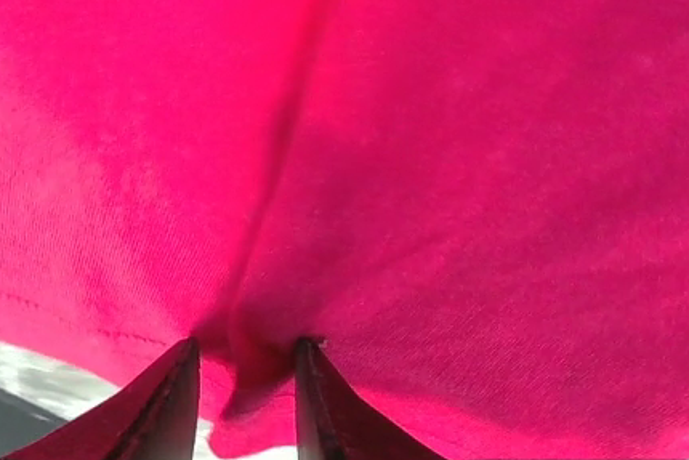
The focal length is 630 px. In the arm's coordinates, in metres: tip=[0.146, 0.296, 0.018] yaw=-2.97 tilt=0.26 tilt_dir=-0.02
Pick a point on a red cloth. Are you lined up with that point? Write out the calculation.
Red cloth: pixel (444, 135)
Spot straight below the gripper: (252, 334)
Error right in the picture ≈ 0.035 m
Error up in the picture ≈ 0.050 m
Picture right, in the arm's axes = (cos(yaw), sin(yaw)) = (cos(-2.97), sin(-2.97)) = (-0.985, -0.171)
Picture up, in the arm's axes = (-sin(yaw), cos(yaw)) = (0.171, -0.985)
Move = error right × picture right + error up × picture up = 0.035 × (-0.985, -0.171) + 0.050 × (0.171, -0.985) = (-0.026, -0.055) m
New position = tip + move = (0.146, 0.296) + (-0.026, -0.055) = (0.120, 0.241) m
Length of the move = √((-0.026)² + (-0.055)²) = 0.061 m
Lined up (within 0.02 m)? 0.061 ≥ 0.02, so no
